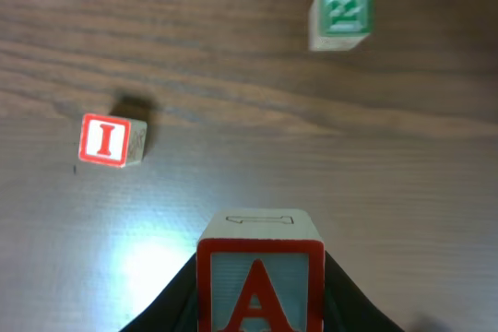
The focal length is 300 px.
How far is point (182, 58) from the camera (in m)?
0.21
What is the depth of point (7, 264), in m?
0.23
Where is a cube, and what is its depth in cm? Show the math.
Location: (261, 254)
Opposite edges: (196, 270), (323, 270)
Apparent size = 323 - 196 = 127 px
Real size ≈ 3.1 cm
Distance from the camera = focal length · real size / apparent size = 300 · 3.1 / 127 = 7.3 cm
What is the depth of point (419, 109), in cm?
21.4
